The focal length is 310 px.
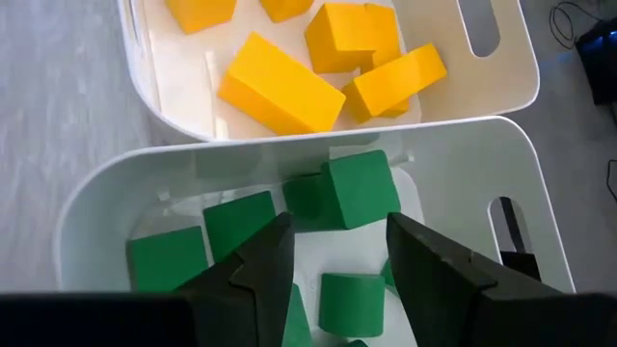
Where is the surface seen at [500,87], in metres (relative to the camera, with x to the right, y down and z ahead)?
(0.112, -0.050, 0.181)

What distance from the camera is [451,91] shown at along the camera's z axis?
20.9cm

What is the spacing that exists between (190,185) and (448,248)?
107mm

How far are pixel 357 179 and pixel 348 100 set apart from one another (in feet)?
0.258

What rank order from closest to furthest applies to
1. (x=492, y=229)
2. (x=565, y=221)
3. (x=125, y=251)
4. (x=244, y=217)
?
1. (x=125, y=251)
2. (x=244, y=217)
3. (x=492, y=229)
4. (x=565, y=221)

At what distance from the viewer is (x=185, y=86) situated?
0.558 feet

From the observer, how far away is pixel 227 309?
0.144 ft

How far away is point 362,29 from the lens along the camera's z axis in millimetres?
187

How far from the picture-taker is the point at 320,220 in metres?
0.140

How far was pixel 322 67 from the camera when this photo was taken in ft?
0.650

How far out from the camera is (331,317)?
0.166 m

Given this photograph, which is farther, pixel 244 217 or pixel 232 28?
pixel 232 28

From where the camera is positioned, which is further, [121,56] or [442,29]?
[442,29]

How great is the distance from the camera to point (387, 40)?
212 millimetres

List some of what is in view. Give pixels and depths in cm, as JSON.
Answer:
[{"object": "green bin", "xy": [117, 188], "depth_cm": 10.0}]

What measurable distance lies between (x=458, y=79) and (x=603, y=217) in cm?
220.9

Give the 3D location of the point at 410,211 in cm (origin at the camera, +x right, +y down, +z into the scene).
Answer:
(7.1, 2.7, 21.6)

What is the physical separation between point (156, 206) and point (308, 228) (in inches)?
2.98
